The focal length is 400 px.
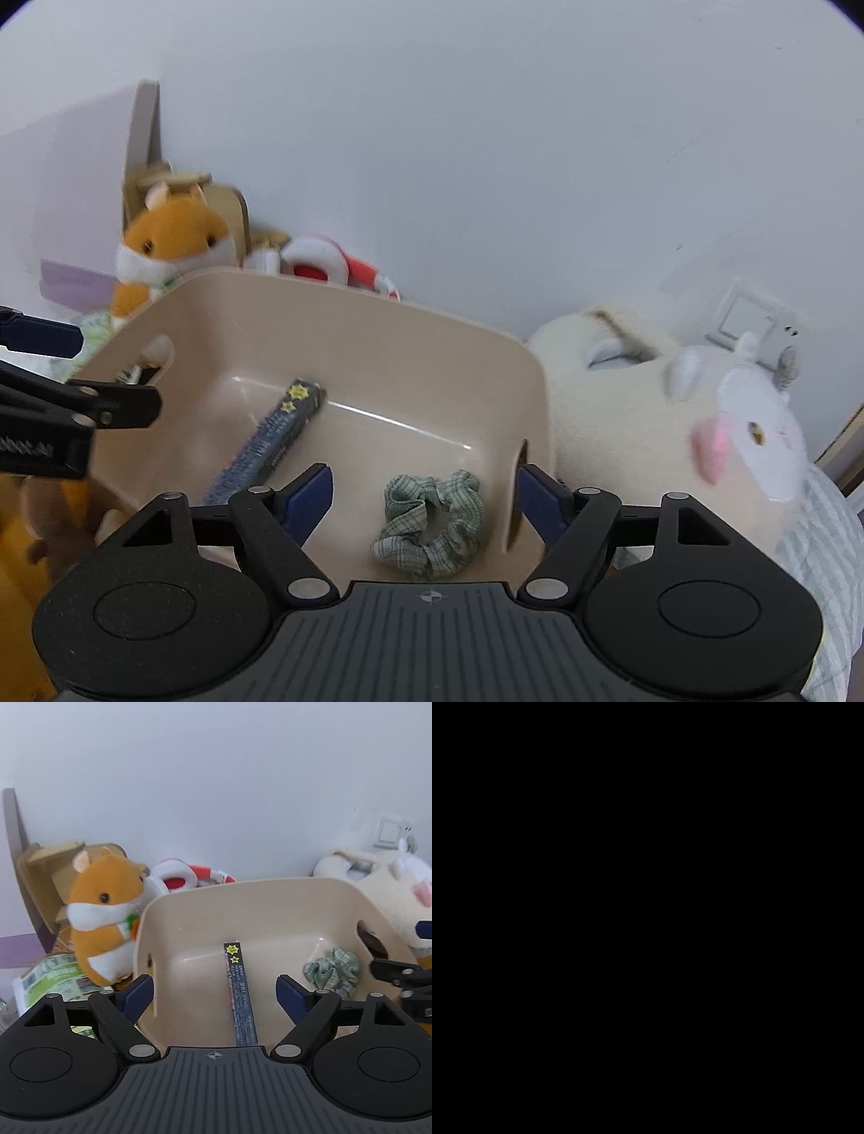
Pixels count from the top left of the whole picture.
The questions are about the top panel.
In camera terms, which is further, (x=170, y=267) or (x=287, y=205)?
(x=287, y=205)

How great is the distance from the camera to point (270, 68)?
1.113 feet

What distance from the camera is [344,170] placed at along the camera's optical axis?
0.410m

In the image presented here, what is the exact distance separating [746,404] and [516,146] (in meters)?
0.322

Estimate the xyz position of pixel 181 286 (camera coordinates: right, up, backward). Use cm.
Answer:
(-20.3, 7.5, -27.7)

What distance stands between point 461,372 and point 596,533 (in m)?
0.242

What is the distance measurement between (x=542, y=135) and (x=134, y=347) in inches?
16.20

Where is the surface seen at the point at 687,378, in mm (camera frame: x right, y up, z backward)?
(177, 0, -238)

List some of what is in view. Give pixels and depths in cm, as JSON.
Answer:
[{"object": "bin", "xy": [378, 319], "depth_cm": 30.4}]

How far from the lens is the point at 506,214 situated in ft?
1.328

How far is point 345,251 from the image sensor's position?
0.477 m

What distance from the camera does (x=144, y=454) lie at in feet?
0.866

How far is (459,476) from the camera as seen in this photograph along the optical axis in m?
0.285

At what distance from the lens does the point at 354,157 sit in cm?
39.9

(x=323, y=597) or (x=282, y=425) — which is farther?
(x=282, y=425)

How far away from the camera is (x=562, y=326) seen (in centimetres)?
37.4

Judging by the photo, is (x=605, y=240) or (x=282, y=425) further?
(x=605, y=240)

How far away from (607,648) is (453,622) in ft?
0.074
